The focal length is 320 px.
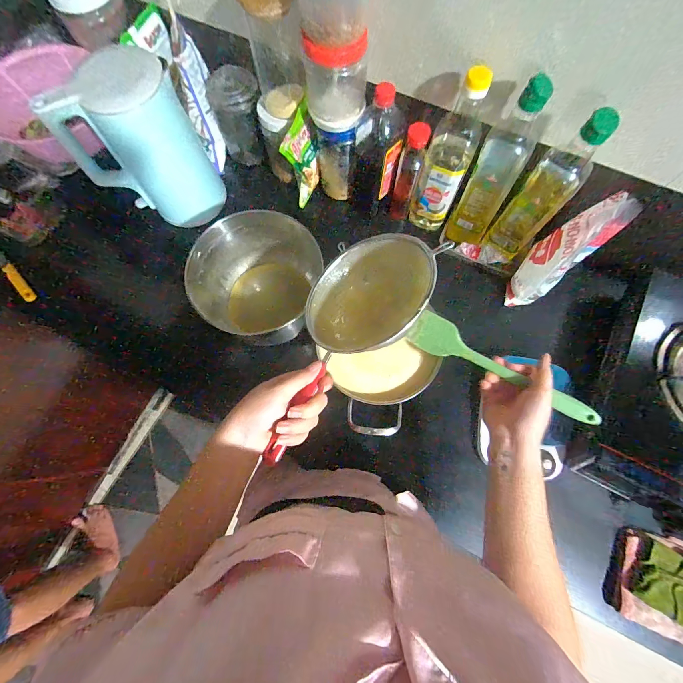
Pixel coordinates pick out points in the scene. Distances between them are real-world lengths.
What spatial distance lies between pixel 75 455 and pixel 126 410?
18.8 centimetres

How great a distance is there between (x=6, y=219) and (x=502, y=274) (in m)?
0.98

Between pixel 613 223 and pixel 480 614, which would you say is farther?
pixel 613 223

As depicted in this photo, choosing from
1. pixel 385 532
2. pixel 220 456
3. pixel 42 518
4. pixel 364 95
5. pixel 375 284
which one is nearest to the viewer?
pixel 385 532

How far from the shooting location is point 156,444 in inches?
52.86

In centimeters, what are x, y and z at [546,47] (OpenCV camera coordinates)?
(27.4, -39.3, 42.9)

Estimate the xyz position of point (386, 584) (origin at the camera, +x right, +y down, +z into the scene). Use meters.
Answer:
(0.033, 0.176, 0.232)

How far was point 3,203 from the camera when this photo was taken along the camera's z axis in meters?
0.61

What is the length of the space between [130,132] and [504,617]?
31.29 inches

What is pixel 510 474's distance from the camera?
1.250 feet

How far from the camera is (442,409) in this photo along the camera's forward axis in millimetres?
467

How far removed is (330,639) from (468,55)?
67.6 centimetres

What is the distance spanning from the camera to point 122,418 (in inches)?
45.04

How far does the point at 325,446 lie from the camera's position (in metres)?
0.53

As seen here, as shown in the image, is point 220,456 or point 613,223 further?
point 613,223

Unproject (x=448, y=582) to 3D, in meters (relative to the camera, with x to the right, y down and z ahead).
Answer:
(0.081, 0.182, 0.242)

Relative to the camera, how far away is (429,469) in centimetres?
46.3

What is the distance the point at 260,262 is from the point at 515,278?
510 millimetres

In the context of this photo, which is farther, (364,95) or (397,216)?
(397,216)

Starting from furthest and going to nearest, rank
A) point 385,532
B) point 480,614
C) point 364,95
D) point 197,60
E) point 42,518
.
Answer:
point 42,518, point 197,60, point 364,95, point 385,532, point 480,614

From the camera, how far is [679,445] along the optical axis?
515mm

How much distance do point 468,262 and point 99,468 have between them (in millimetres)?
1286

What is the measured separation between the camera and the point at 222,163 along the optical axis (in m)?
0.73
